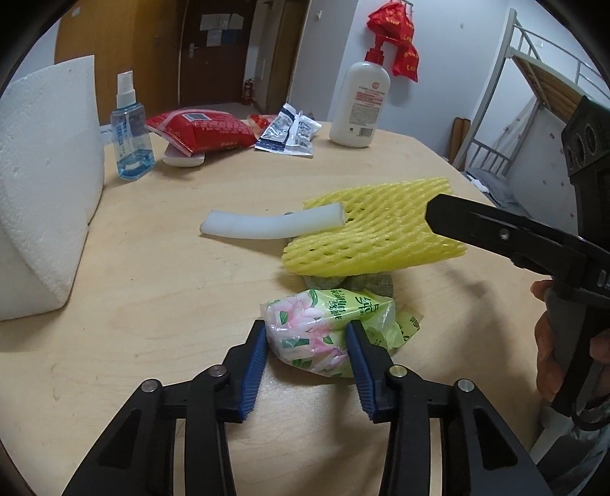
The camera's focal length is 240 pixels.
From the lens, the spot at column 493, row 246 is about 0.074 m away.
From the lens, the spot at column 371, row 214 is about 0.141 m away.
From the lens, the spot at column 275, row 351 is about 0.111 m away.
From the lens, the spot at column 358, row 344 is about 0.093 m away.
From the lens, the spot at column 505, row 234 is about 0.065 m away.
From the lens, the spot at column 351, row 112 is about 0.288 m away.
